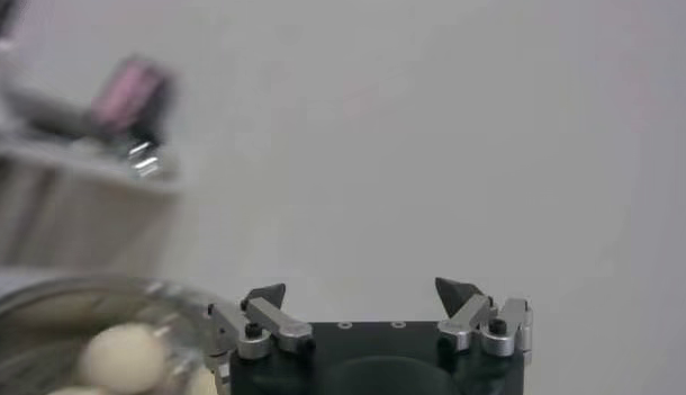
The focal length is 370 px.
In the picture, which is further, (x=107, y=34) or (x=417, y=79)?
(x=107, y=34)

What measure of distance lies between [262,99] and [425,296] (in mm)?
588

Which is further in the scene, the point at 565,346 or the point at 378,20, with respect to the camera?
the point at 378,20

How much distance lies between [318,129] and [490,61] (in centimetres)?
34.1

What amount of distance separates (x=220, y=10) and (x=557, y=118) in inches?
37.97

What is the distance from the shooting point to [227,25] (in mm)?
1043

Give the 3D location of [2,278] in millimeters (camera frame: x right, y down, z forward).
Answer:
(-606, 144, 656)

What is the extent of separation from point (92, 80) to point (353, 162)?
3.897 ft

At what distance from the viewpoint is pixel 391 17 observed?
2.439ft

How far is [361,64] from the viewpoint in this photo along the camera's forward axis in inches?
29.54

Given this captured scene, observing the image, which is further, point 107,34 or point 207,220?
point 107,34

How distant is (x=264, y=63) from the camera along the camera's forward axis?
91.1 cm

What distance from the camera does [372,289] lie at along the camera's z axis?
60.7 centimetres

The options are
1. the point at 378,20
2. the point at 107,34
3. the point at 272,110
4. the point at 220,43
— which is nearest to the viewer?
the point at 378,20

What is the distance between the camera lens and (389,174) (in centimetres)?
64.6

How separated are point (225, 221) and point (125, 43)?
0.911 m

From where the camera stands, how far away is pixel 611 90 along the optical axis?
50.0cm

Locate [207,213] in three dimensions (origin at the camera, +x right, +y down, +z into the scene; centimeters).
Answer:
(-32.2, 3.8, 88.2)

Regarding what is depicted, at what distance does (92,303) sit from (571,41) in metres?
0.701

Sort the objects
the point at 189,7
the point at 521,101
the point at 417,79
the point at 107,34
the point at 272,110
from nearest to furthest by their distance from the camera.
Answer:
the point at 521,101 → the point at 417,79 → the point at 272,110 → the point at 189,7 → the point at 107,34

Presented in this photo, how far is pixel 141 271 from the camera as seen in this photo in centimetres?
96.7

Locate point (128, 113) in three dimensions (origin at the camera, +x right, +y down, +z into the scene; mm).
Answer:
(-648, -254, 1121)

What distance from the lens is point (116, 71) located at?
132.6cm
